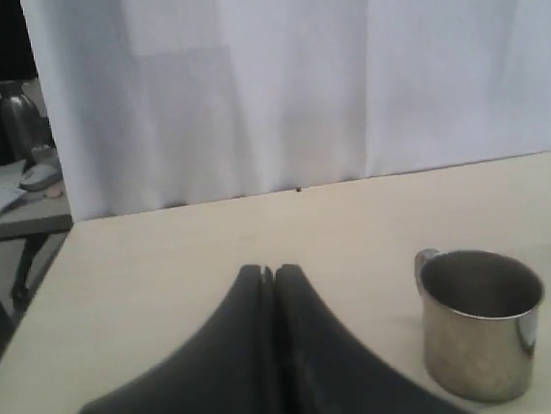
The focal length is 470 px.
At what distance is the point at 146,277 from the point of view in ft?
1.803

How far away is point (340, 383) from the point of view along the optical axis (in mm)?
66

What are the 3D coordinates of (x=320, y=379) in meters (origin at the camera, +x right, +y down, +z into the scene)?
(0.006, 0.024, 0.067)

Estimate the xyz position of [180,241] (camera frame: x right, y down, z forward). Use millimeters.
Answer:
(-124, 44, 617)

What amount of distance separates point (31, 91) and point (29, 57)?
0.105 m

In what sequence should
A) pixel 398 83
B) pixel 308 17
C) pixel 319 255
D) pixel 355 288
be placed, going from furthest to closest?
1. pixel 398 83
2. pixel 308 17
3. pixel 319 255
4. pixel 355 288

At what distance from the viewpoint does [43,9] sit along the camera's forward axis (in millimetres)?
568

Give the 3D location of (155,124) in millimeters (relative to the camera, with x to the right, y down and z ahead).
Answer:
(-164, -112, 644)

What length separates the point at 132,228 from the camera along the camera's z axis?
2.186ft

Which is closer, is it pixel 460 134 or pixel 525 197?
pixel 525 197

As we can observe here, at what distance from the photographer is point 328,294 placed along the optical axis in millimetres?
476

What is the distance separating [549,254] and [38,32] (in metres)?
0.631

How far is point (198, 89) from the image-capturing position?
627 mm

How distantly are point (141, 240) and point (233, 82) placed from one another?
0.797 feet

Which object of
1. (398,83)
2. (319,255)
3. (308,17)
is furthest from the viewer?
(398,83)

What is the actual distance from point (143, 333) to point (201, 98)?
31.9 cm

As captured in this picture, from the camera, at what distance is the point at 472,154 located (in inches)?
28.22

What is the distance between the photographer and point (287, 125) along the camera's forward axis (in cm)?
66.4

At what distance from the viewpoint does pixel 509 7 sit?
2.042ft

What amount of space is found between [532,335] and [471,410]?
2.66 inches

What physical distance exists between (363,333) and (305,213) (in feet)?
0.803

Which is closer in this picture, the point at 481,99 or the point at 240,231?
the point at 240,231

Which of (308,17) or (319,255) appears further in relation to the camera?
(308,17)
